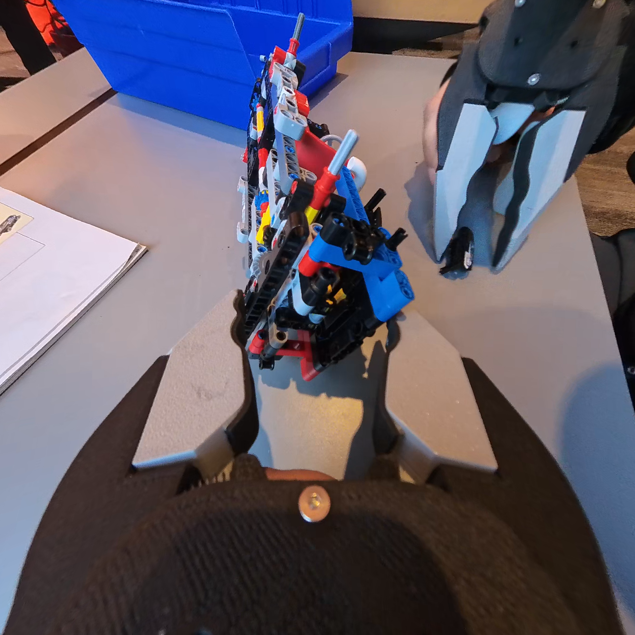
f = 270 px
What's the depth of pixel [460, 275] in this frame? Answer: I'd say 20.9cm.
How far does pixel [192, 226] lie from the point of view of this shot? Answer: It's 24.4cm away.
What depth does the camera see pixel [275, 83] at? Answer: Roughly 16.2cm.
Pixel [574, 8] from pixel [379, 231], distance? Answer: Roughly 19.7cm in a straight line.
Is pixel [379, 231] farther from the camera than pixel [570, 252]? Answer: no
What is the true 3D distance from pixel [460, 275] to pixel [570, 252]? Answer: approx 9.6cm
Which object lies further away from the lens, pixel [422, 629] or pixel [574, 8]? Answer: That would be pixel [574, 8].
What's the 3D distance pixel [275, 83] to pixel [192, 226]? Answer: Roughly 13.4cm.
